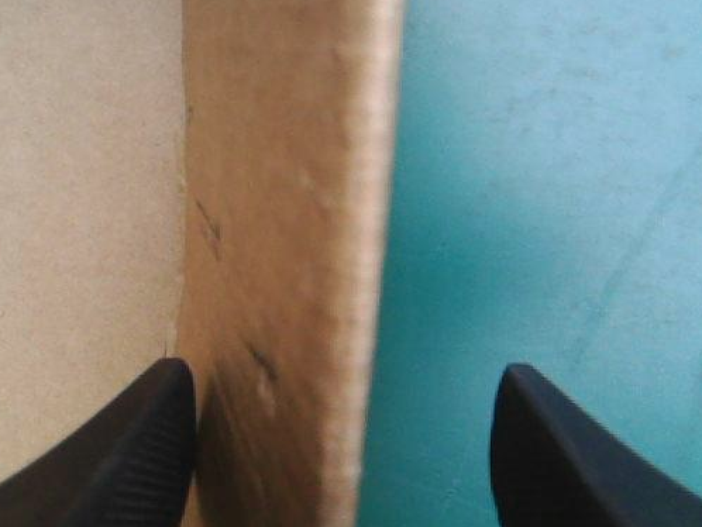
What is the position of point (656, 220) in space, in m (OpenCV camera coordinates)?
(0.070, -0.010, 0.162)

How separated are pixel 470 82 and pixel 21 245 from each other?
0.378ft

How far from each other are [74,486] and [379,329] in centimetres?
10.0

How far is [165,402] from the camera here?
103 millimetres

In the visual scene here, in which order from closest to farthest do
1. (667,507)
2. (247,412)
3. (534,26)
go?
(667,507) → (247,412) → (534,26)

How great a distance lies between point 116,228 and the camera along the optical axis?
0.558 feet

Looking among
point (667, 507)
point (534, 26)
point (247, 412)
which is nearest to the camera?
point (667, 507)

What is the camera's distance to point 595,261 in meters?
0.165

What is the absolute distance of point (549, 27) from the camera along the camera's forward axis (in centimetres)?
15.2

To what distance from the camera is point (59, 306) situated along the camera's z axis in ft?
0.576

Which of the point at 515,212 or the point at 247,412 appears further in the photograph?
the point at 515,212

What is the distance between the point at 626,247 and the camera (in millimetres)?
164

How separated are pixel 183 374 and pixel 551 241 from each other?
0.305 feet

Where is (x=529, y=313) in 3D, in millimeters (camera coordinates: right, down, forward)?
(43, 12, 169)

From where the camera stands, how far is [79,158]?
16.6cm

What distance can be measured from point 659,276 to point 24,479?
139 millimetres

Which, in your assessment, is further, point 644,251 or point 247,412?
point 644,251

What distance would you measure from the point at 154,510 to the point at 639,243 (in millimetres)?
120

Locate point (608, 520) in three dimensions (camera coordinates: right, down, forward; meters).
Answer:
(0.028, 0.028, 0.078)

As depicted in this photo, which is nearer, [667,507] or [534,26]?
[667,507]

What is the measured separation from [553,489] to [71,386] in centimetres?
13.1

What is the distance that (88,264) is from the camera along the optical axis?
0.566 feet

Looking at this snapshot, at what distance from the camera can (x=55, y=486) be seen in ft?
0.262
